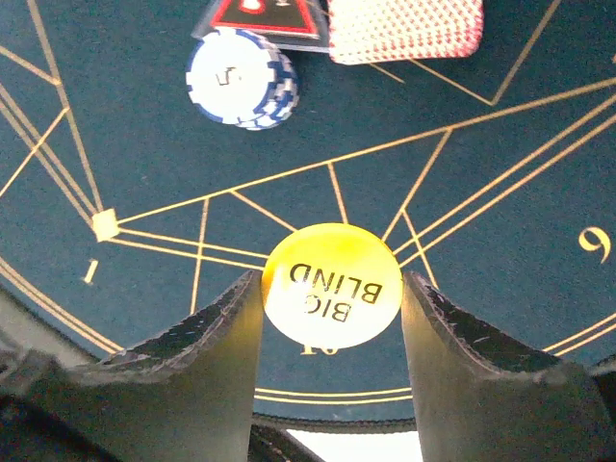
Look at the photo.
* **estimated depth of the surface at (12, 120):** 26.1 centimetres.
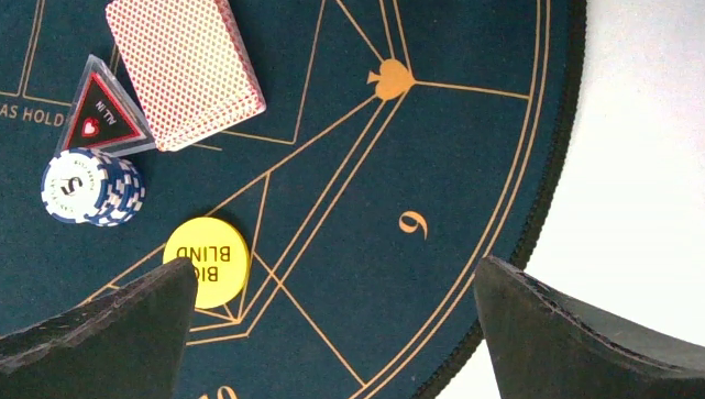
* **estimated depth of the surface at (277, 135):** 26.3 centimetres.
